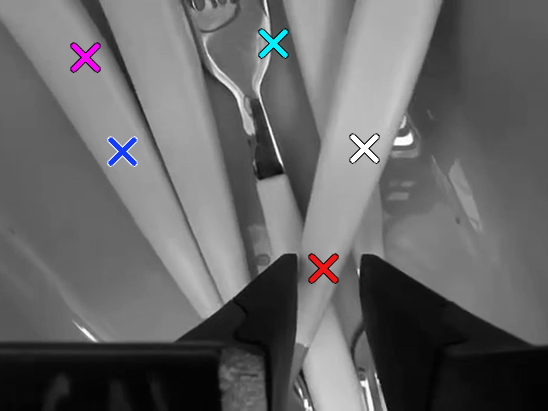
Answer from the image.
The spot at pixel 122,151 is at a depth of 0.111 meters.
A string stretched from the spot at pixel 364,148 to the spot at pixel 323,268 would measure 0.037 meters.
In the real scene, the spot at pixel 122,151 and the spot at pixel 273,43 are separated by 0.054 meters, point to point.
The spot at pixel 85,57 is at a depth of 0.102 meters.
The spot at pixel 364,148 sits 0.100 meters from the camera.
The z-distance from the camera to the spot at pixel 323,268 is 0.111 meters.
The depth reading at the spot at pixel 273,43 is 0.107 meters.
